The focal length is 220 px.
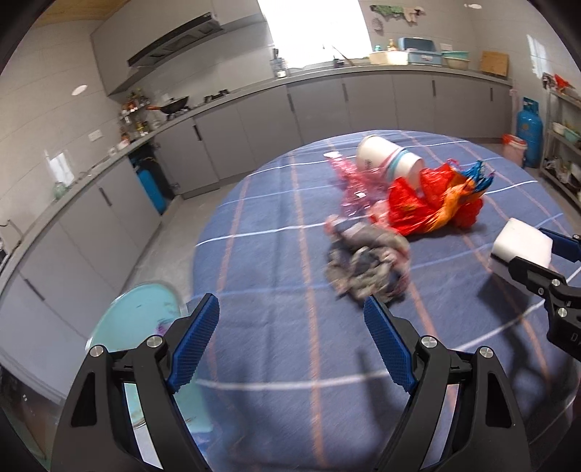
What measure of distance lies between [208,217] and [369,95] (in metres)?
1.614

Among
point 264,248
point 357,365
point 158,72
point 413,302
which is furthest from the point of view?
point 158,72

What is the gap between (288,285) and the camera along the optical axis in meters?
0.208

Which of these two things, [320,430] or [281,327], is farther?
[281,327]

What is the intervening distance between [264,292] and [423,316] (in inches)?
5.65

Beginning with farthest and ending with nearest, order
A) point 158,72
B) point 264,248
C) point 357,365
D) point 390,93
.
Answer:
1. point 158,72
2. point 390,93
3. point 264,248
4. point 357,365

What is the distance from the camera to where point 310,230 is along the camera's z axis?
0.266 m

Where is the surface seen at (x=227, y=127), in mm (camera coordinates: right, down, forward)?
(-525, -912, 1629)

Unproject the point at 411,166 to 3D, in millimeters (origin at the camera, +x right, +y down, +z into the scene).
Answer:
(154, -93, 246)

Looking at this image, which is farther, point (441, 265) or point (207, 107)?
point (207, 107)

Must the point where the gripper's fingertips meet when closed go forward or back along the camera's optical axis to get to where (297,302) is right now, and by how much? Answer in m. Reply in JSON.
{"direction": "forward", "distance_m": 0.059}

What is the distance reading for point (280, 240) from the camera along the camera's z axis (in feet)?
0.856

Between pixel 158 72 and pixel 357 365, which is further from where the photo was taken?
pixel 158 72

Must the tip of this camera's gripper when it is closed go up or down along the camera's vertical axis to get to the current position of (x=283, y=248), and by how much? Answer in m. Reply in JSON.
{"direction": "up", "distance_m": 0.024}

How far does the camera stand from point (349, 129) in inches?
65.00

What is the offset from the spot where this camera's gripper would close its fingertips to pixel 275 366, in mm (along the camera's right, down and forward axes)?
(-11, 59, 15)

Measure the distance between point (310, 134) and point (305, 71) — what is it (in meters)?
0.778

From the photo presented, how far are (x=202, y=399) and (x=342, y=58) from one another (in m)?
2.393

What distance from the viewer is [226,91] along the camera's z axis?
1.695 m

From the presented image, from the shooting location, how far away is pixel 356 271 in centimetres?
17.3

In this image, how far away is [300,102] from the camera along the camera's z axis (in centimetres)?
151.0

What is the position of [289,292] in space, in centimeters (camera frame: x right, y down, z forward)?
(-0.1, 4.9, 20.0)

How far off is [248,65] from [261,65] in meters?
0.139

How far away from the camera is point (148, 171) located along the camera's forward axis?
1670 millimetres

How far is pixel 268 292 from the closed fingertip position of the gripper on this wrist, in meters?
0.079

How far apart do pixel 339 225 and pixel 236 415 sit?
18.4 centimetres

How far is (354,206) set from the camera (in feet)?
0.916
